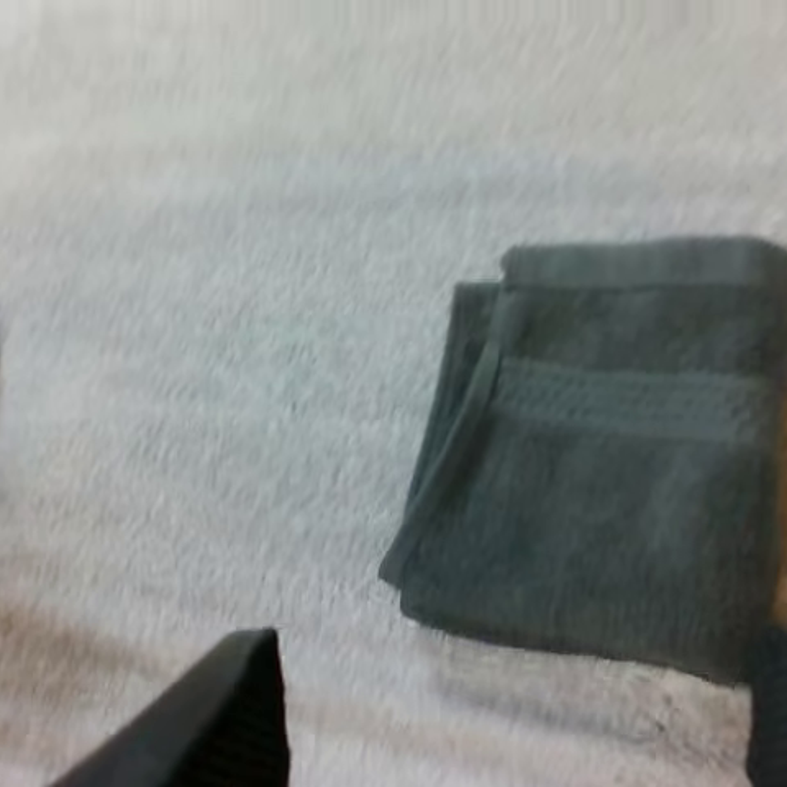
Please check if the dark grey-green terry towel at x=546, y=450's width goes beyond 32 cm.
no

